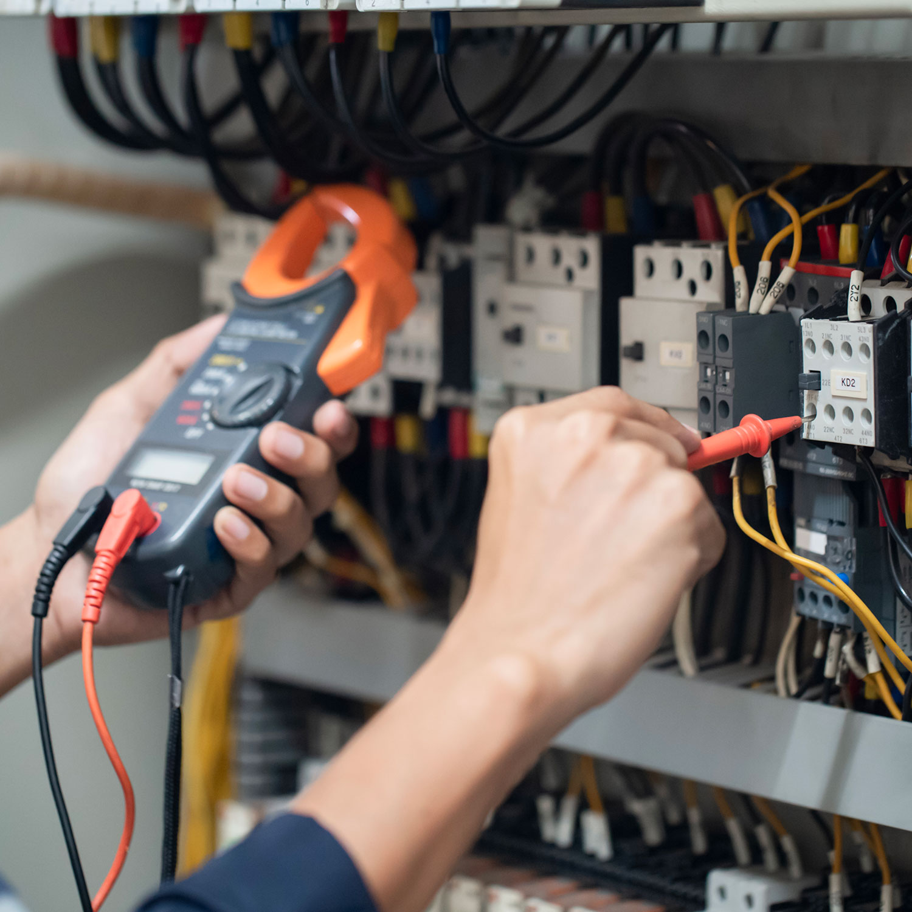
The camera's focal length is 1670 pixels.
[request] Is the point at [591, 292] nearer to the point the photo was taken from than the black cable at [172, 731]? Write 1 for yes and 0 for no.
[reply] 0
[request] How much distance separates the camera from the clamp meter at [264, 377]? Give it in cm. Just the number.
[reply] 79.6
[request] What distance separates the point at [812, 286] from the camera? Give it in cm. Just the number.
[reply] 73.3
[request] What's the z-distance of the point at [743, 95] from the camera? Give it in cm. Just the number.
[reply] 79.7
[request] does the point at [683, 298] exceed 100 cm in distance from the camera
Write 1 for yes and 0 for no.
[reply] 0
[request] Taking depth into account, what's the distance between the clamp meter at [264, 377] and the point at [591, 292]? Give it in cm. Just the number.
[reply] 16.9
[request] How far are the point at [743, 95] and the black cable at [172, 731] from each other? Give it in cm. Just the number.
[reply] 39.7
